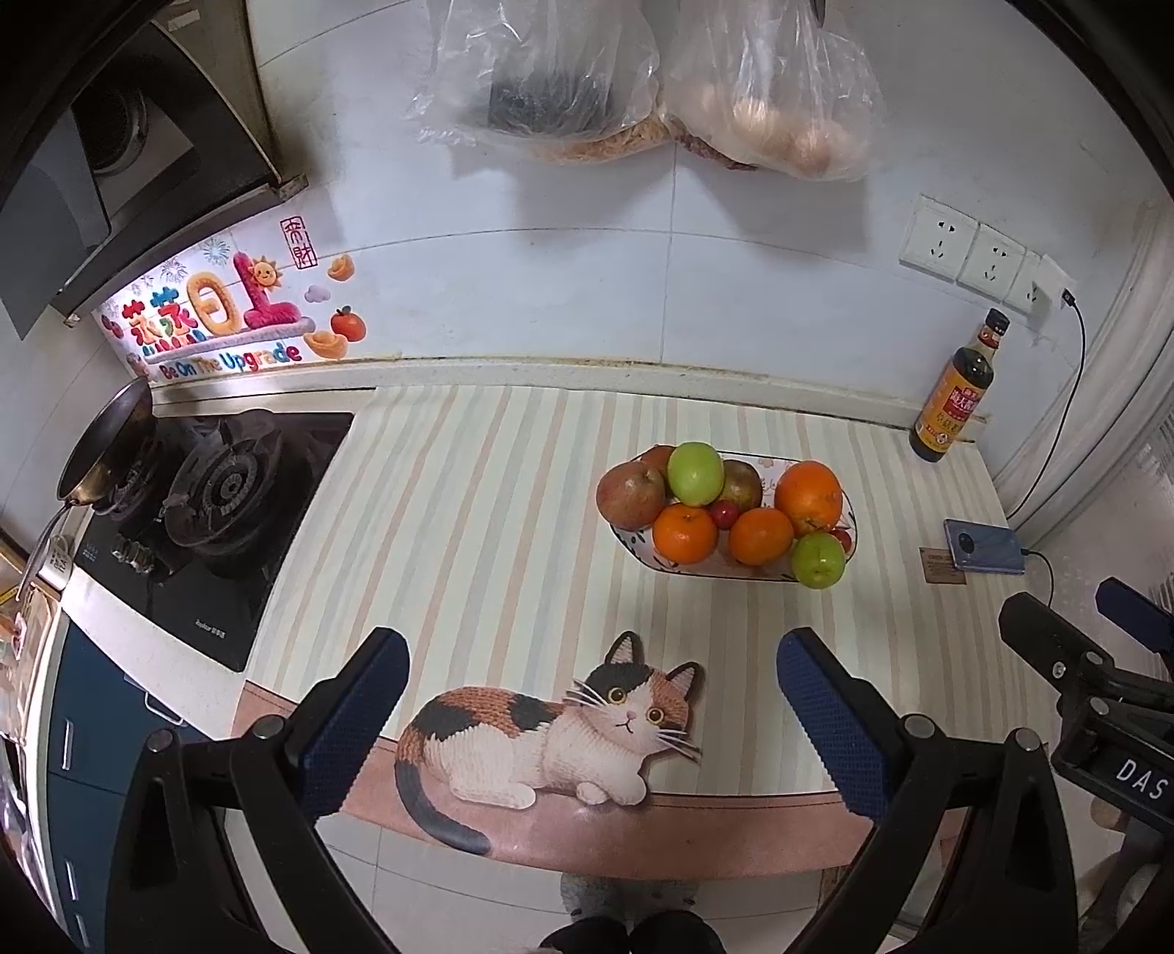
**Question:** The gas stove at pixel [221, 500] or the red apple at pixel [629, 496], which one's closer? Answer in a sentence.
**Answer:** The red apple is in front.

**Question:** The green apple at pixel [695, 474]: how wide? Report lengths in inches. Tell me briefly.
**Answer:** 2.2 inches or so.

**Question:** Tell me which of the counter at pixel [470, 529] and the large orange at pixel [808, 497] is more distant from the lens. Answer in a sentence.
**Answer:** That's the counter.

**Question:** Is the cat-shaped mat at pixel [544, 727] nearer to the camera than the fruit dish at pixel [734, 571], or the other way round? Answer in a sentence.
**Answer:** The cat-shaped mat is in front.

